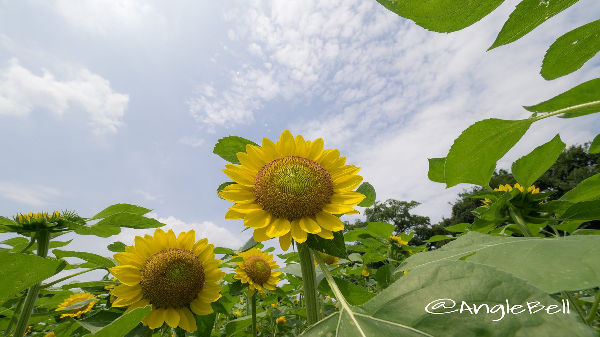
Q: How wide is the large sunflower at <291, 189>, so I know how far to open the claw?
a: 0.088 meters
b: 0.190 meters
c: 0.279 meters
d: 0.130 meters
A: b: 0.190 meters
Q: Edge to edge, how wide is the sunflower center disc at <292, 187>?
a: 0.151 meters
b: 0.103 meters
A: b: 0.103 meters
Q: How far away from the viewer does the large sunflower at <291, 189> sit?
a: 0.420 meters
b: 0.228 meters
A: a: 0.420 meters
